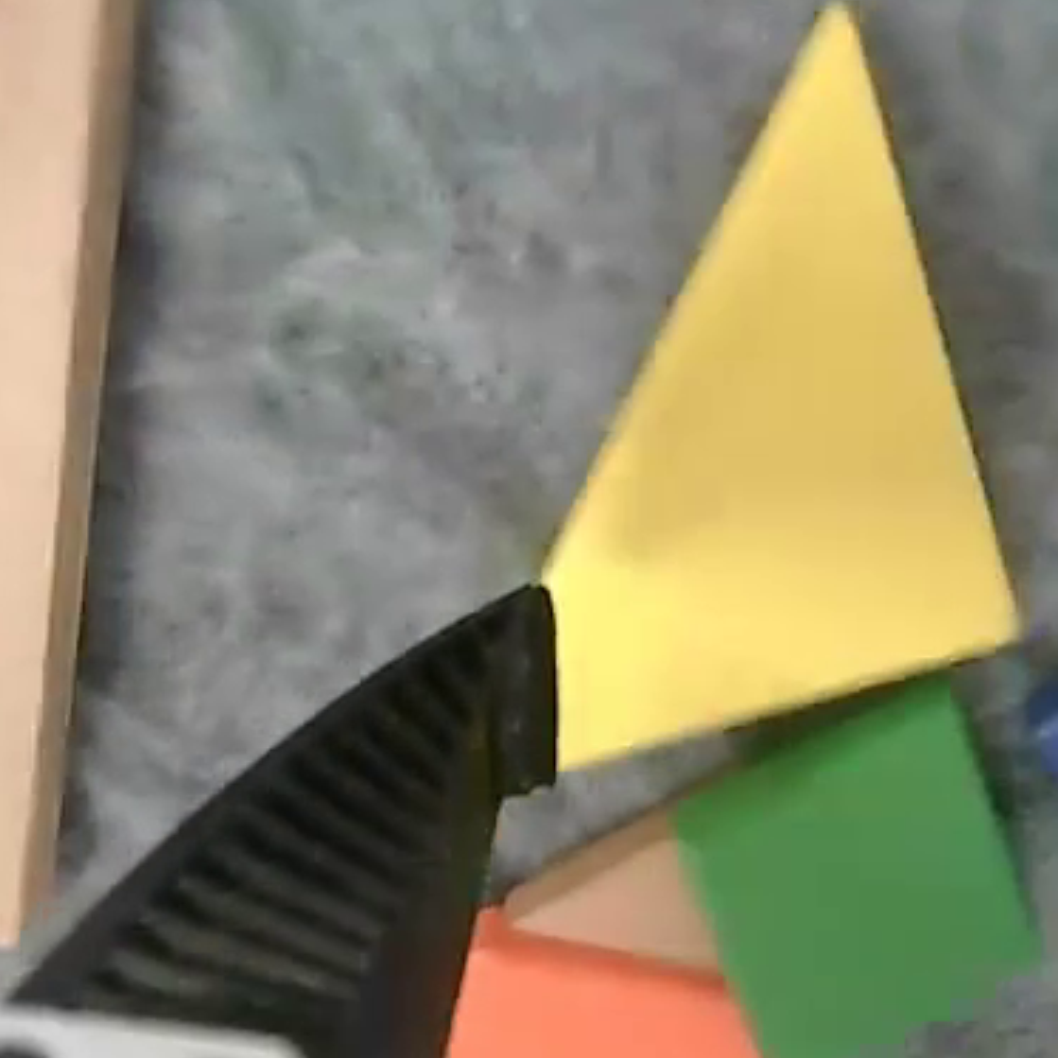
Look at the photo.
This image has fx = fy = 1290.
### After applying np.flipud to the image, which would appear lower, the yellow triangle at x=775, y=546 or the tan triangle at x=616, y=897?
the yellow triangle

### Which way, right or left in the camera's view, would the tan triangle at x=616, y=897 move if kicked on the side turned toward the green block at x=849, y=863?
left

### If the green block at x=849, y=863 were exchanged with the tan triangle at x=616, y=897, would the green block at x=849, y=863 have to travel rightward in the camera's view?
no

